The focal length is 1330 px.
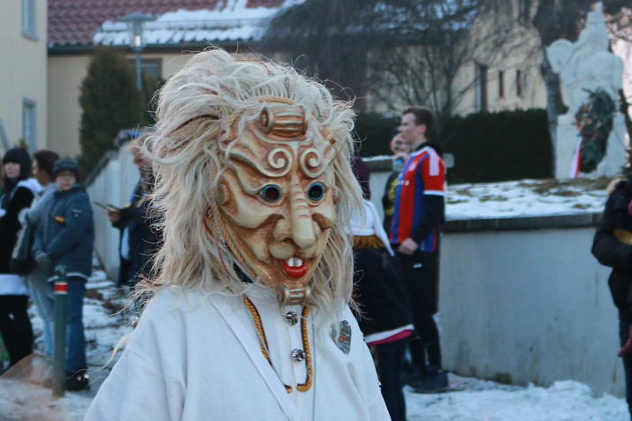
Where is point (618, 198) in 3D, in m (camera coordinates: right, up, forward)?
(1.59, 0.06, 6.97)

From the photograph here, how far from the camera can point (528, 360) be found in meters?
10.7

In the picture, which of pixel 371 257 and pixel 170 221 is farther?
pixel 371 257

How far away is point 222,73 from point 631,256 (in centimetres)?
412

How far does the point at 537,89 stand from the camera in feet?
139

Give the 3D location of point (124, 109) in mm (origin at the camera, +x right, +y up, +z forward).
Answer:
(-4276, 2259, 29680)

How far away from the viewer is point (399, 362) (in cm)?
757

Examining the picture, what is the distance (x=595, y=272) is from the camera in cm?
1010

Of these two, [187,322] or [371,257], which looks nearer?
[187,322]

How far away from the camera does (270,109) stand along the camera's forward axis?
2.90 meters

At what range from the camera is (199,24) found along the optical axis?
34839 mm

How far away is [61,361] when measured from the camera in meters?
9.67

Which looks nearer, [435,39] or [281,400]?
[281,400]

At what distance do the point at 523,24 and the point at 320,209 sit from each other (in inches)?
980

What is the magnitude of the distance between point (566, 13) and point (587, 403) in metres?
17.7

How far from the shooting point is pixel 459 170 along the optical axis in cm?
2945

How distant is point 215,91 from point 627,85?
94.7ft

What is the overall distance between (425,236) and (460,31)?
54.0 ft

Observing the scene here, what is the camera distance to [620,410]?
30.7 feet

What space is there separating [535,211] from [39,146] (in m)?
24.5

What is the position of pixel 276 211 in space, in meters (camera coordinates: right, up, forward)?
(-0.09, 0.00, 2.85)

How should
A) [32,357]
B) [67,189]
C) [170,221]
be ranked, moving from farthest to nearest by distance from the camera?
[67,189] → [170,221] → [32,357]

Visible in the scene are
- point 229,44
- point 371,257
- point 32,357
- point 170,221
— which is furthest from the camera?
point 229,44
